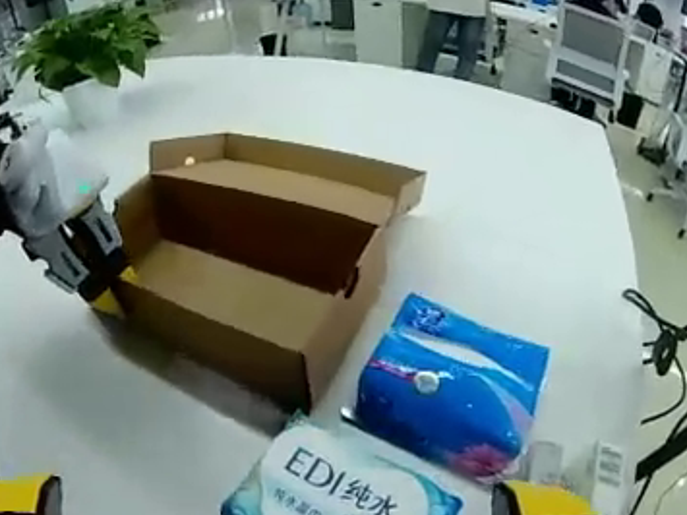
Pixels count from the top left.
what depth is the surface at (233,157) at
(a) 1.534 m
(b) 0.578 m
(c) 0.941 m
(b)
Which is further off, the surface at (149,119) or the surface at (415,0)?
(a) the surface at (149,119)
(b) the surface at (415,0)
(b)
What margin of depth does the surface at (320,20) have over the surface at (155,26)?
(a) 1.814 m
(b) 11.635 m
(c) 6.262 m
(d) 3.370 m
(d)
